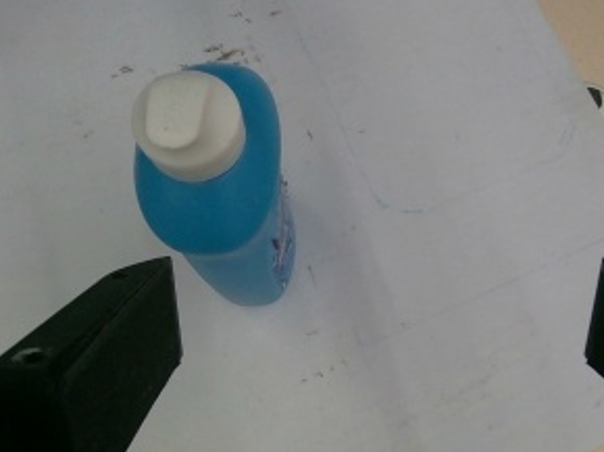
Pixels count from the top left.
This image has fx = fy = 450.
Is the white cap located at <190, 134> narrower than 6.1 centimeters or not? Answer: Yep
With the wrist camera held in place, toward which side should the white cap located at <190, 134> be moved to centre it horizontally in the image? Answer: Right
